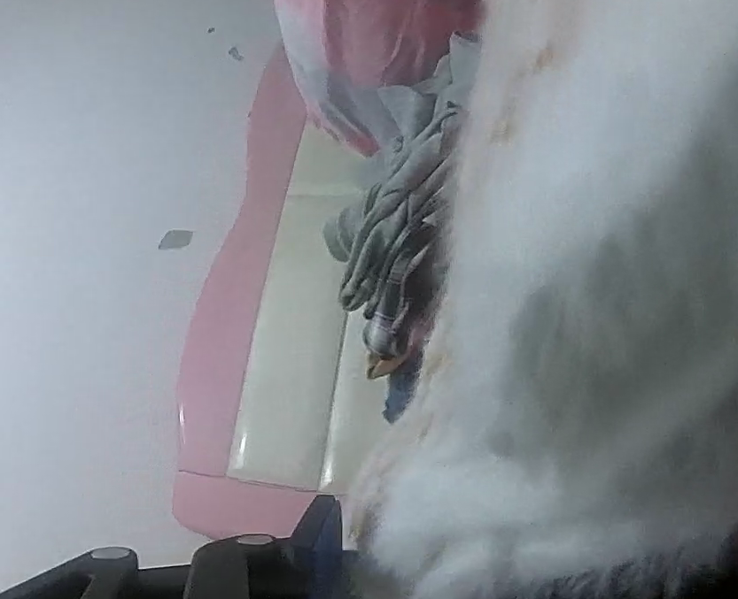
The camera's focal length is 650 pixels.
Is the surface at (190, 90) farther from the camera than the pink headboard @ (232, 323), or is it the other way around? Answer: surface at (190, 90)
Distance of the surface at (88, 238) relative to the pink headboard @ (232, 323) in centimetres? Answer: 51
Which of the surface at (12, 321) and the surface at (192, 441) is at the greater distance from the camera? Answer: surface at (12, 321)
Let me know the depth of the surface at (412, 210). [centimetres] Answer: 55
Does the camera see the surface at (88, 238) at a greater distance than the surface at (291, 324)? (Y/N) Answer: Y.
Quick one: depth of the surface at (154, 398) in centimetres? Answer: 138
